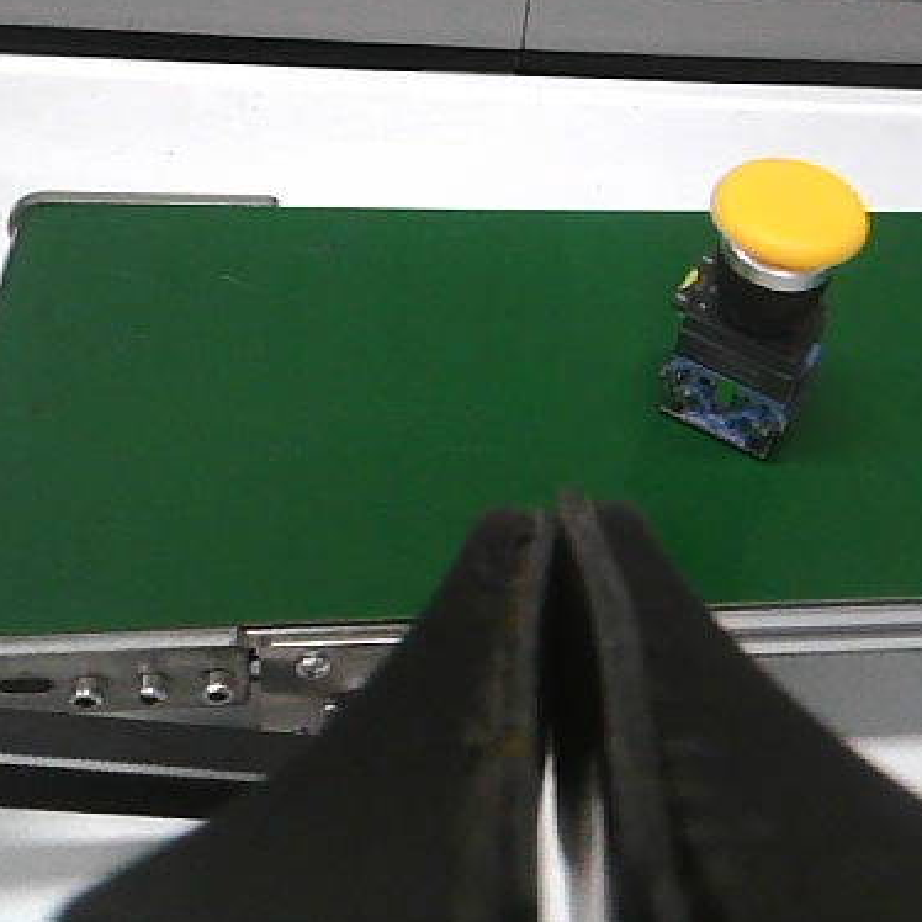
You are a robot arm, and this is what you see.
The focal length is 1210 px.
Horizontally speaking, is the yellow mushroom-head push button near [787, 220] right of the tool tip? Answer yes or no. yes
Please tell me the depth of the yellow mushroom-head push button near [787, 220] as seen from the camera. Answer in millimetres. ~302 mm
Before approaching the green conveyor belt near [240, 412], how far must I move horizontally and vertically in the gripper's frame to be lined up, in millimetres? left 79 mm, down 68 mm
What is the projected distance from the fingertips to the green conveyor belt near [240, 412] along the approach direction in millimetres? ~200 mm
